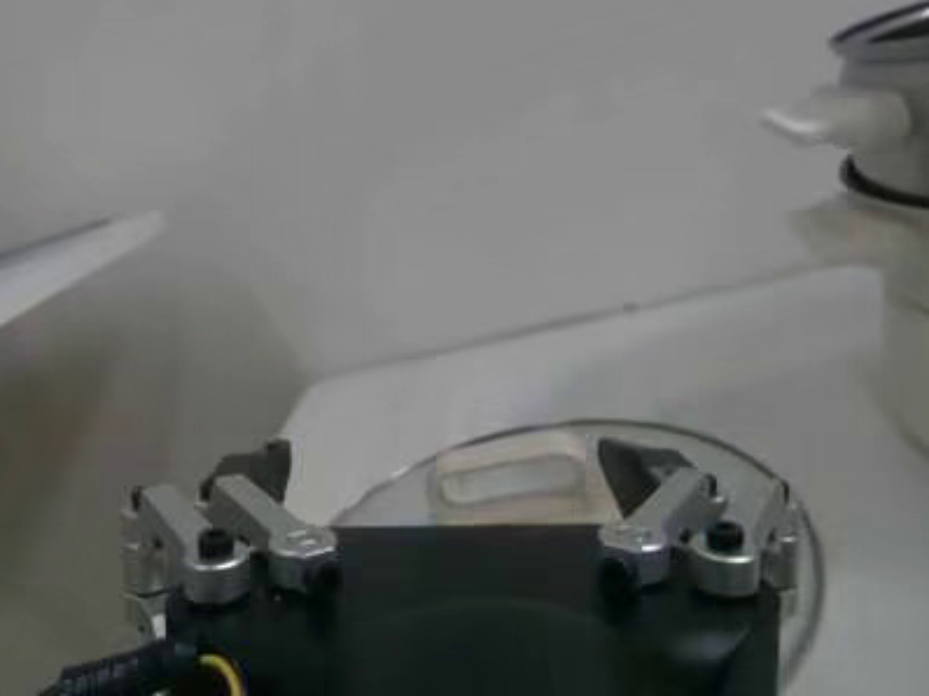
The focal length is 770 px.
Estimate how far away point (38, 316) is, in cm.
81.3
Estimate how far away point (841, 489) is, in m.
0.40
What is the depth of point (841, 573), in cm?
34.3
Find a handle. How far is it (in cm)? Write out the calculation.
Pixel: (857, 117)
Opposite edges: (762, 119), (909, 119)
Span in pixels = 909 − 762 = 147 px
Physical span ≈ 6.6 cm
Depth = focal length × physical span ÷ span in pixels = 770 × 6.6 ÷ 147 = 34.6 cm
